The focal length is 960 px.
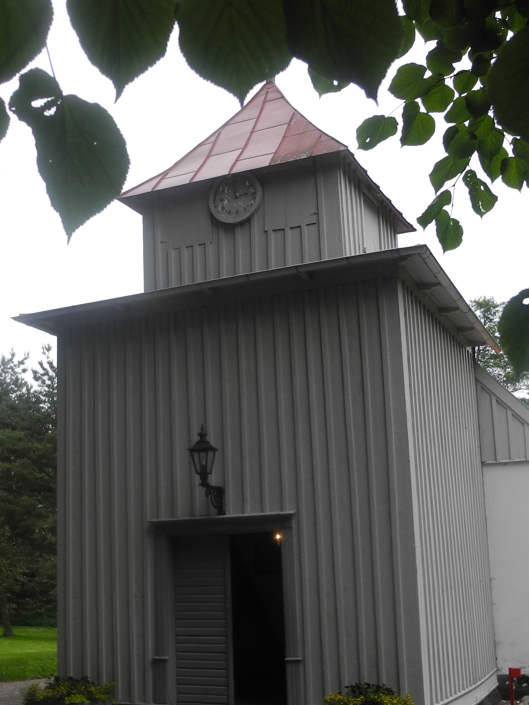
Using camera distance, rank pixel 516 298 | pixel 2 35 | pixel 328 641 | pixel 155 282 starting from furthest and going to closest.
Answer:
pixel 155 282, pixel 328 641, pixel 516 298, pixel 2 35

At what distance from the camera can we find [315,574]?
430 inches

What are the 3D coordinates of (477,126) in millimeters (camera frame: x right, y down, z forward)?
(676, -719, 3170)

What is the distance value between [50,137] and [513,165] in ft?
7.42

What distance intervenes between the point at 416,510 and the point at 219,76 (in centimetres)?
1014

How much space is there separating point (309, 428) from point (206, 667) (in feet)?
10.4

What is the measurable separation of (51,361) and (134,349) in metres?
41.3

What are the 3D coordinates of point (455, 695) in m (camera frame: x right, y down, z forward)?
(2.27, 4.08, 11.40)

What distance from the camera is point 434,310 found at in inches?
514

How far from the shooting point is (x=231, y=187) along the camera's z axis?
12.9 meters

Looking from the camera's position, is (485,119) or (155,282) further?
(155,282)

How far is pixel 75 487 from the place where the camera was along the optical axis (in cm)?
1235

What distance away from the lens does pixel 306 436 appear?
37.0 feet

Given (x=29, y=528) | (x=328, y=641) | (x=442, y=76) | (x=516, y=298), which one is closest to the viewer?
(x=516, y=298)

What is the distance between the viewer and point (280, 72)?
3.34 feet

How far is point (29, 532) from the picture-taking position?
1699 inches

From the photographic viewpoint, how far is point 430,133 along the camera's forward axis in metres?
2.77

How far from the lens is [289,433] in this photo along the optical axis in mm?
11347

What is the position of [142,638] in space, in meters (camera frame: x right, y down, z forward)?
(-1.49, 3.51, 11.57)

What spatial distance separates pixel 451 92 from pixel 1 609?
37.3 metres

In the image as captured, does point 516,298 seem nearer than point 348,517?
Yes

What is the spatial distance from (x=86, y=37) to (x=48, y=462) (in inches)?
1823
